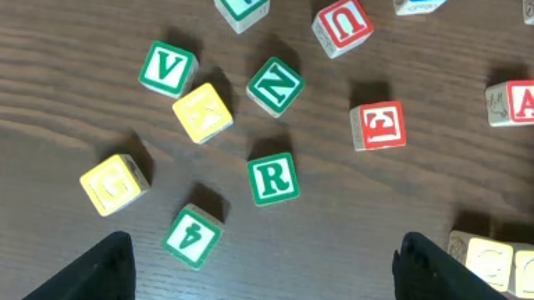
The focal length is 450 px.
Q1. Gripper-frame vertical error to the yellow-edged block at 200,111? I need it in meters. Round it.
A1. 0.07 down

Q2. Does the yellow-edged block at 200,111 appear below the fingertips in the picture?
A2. No

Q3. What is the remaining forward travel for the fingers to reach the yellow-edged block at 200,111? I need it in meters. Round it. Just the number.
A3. 0.19

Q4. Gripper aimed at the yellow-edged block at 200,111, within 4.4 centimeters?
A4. No

